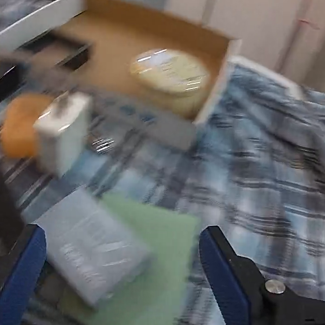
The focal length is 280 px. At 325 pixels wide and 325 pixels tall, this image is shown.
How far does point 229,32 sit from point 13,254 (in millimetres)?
1725

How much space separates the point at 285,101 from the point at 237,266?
299 millimetres

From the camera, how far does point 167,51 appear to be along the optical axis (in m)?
0.269

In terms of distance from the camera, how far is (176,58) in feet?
0.862

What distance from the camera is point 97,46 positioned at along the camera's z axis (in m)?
0.330

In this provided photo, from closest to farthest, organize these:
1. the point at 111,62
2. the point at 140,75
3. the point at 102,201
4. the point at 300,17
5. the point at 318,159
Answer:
1. the point at 102,201
2. the point at 140,75
3. the point at 318,159
4. the point at 111,62
5. the point at 300,17

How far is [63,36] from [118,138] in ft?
0.533

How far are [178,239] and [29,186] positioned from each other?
0.376 feet

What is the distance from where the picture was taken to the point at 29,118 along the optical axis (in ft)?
0.695

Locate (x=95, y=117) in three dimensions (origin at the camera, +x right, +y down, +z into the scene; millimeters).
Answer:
(-63, -43, 259)

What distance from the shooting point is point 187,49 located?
1.199 ft

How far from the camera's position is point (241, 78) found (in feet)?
1.203

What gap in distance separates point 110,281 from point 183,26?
326 mm

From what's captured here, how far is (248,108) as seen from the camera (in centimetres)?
32.7

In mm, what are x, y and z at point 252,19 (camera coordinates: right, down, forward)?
(544, -809, 1428)

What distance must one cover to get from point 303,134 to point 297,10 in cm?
143.0

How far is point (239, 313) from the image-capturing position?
0.071 meters

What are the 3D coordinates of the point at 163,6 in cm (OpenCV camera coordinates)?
(5.2, -162.4, 265.6)

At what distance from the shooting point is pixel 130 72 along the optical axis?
306 mm

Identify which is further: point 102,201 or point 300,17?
point 300,17

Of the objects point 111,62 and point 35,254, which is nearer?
point 35,254

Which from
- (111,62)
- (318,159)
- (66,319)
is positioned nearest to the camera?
(66,319)
